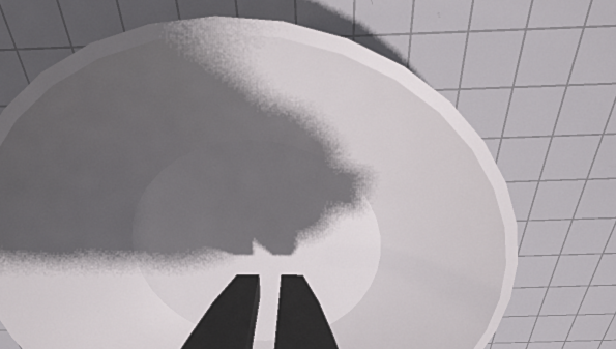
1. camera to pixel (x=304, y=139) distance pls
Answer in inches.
Around 3.9 inches.
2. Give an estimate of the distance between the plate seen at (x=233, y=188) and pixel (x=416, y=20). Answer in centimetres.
Around 6.9 centimetres.
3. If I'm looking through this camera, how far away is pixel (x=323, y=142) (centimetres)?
Around 9.8 centimetres.
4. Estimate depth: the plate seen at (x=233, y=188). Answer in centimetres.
Around 10.8 centimetres.
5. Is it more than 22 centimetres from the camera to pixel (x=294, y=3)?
No.
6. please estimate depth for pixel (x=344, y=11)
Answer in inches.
Around 3.6 inches.
